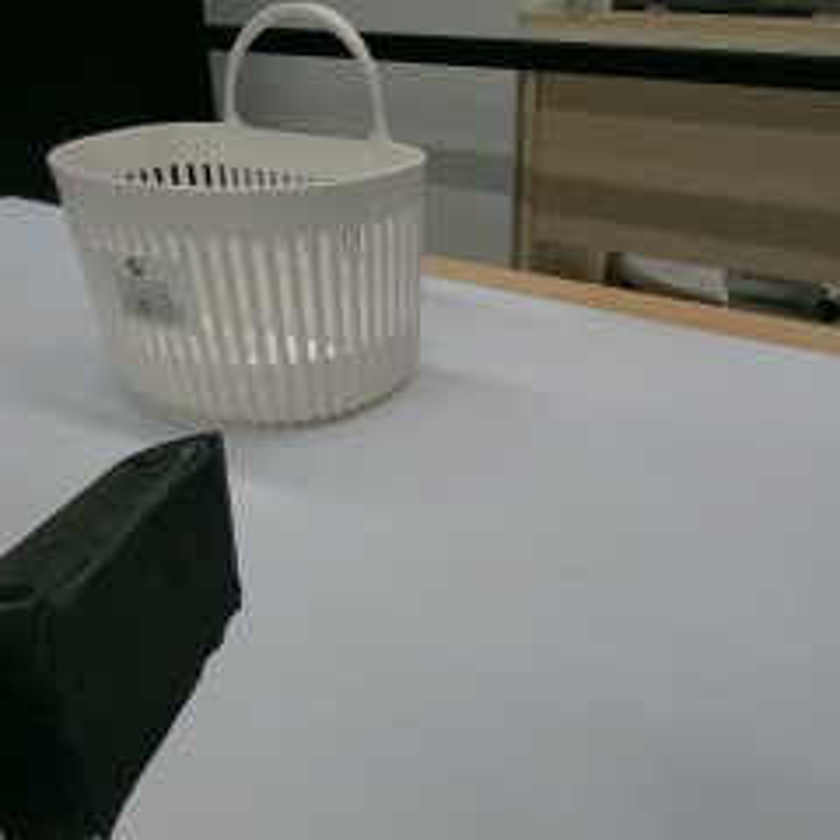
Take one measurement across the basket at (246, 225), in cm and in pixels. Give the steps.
Real size: about 14.1 cm
Edges: (89, 282), (421, 172)
Size in pixels = sqrt((421 - 89)^2 + (282 - 172)^2) = 350 px
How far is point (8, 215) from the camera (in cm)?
59.9
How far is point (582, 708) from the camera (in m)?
0.198
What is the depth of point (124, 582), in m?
0.070
